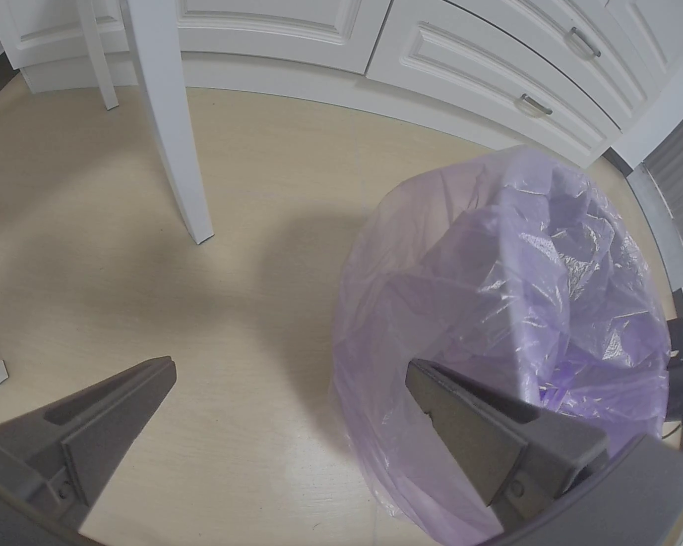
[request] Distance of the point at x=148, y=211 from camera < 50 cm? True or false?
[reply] True.
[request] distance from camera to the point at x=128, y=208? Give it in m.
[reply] Estimated at 0.259 m.
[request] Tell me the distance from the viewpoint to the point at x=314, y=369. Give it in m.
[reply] 0.278 m from the camera.
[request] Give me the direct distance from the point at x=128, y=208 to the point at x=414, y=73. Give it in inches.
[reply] My estimate is 21.2 in.
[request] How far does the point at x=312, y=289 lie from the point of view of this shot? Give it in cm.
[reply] Maybe 30.9 cm.
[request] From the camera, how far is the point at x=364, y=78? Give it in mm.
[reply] It's about 411 mm away.
